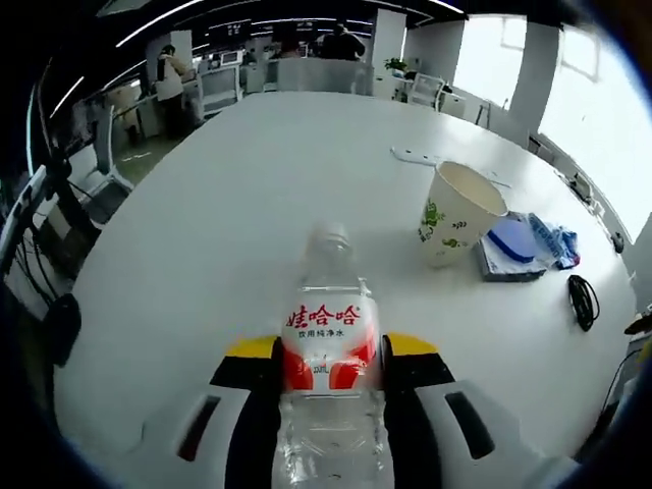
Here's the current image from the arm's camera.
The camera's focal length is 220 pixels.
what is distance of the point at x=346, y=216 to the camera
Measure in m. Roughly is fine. Approx. 0.22 meters.
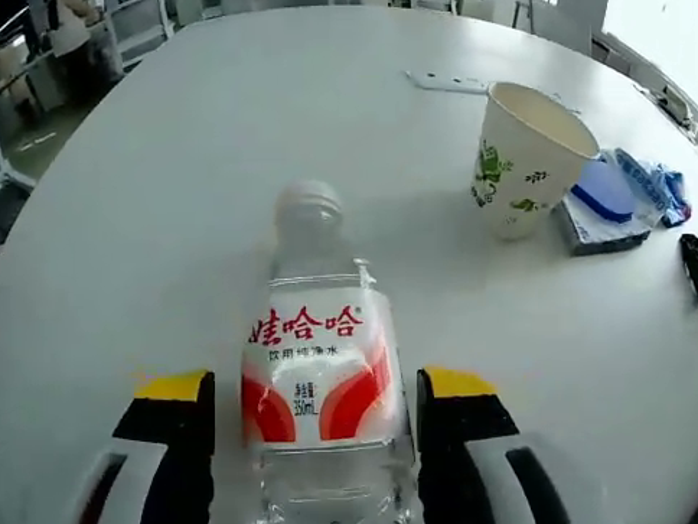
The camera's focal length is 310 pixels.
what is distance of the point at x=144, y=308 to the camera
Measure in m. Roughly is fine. Approx. 0.14 meters.
